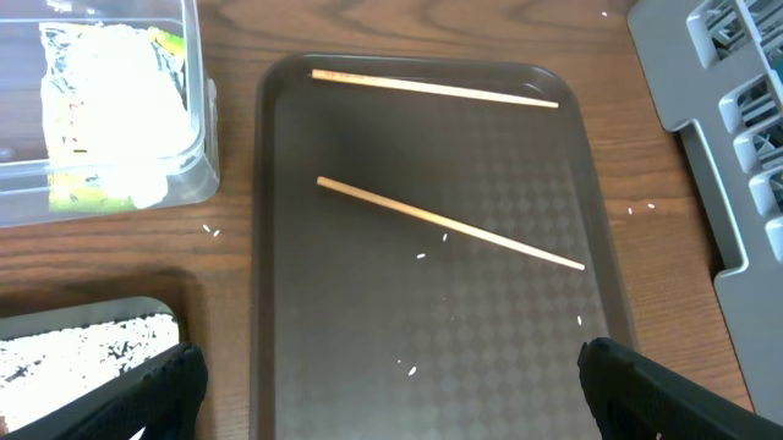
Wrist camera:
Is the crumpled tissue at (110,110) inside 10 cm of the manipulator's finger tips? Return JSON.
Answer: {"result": false}
